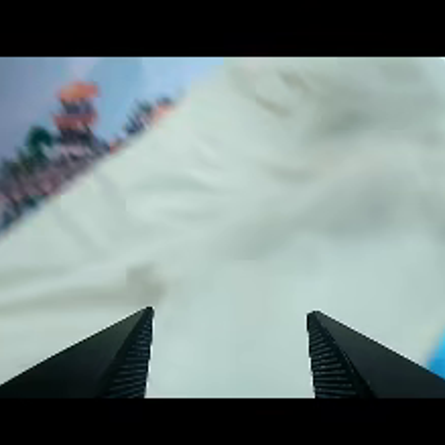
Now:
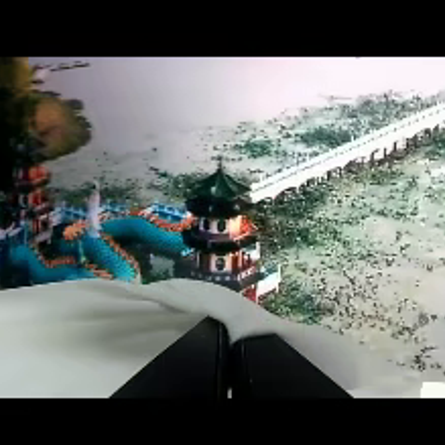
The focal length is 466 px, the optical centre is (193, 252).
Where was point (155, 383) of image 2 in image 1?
on the gripper
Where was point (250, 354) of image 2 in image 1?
on the gripper
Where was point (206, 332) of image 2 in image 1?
on the gripper
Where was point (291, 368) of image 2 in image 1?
on the gripper
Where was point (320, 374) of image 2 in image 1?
on the gripper
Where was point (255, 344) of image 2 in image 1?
on the gripper
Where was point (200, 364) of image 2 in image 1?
on the gripper
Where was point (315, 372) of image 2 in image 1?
on the gripper
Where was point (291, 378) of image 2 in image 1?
on the gripper
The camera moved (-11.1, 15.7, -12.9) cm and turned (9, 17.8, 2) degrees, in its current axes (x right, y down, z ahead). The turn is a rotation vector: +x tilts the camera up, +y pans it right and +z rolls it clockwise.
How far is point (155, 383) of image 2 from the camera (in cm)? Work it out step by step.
Same point in image 1: it moves with the camera, so can't triangulate
Depth by eye ≈ 10.4 cm
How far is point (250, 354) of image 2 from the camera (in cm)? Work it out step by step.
Same point in image 1: it moves with the camera, so can't triangulate
Depth by eye ≈ 12.5 cm
